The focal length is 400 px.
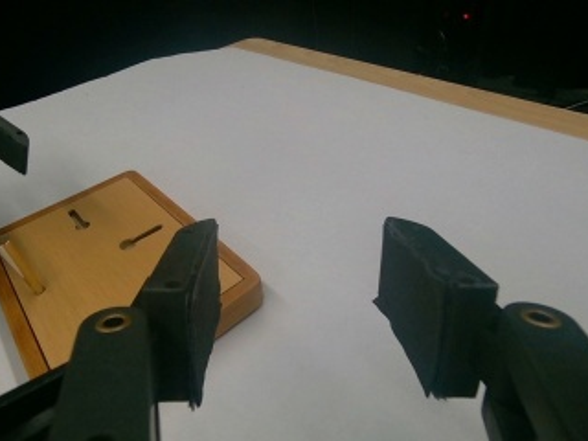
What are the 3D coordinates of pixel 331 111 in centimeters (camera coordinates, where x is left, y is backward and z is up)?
(-3.9, -42.1, 11.4)

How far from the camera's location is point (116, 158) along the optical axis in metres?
0.370

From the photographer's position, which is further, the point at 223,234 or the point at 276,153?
the point at 276,153

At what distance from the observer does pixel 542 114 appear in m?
0.402

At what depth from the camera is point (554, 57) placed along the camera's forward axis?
166.9 cm

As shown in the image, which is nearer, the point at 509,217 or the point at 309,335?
the point at 309,335

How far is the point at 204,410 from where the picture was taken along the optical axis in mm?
187

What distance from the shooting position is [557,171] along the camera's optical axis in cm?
31.9

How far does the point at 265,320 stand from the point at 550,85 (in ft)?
6.403

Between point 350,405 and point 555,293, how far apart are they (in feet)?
0.445

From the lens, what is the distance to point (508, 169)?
0.325 metres

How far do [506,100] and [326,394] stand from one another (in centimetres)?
38.0

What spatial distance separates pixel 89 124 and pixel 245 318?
33.2cm

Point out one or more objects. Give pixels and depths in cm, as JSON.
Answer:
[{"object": "pin", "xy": [22, 267], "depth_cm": 22.4}, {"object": "board", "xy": [116, 267], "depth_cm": 23.4}]

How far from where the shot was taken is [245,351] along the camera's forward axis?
21.0 cm

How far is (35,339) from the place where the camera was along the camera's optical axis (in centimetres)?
19.9

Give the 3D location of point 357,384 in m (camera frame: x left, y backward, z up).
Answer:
(-0.030, -0.195, -0.079)
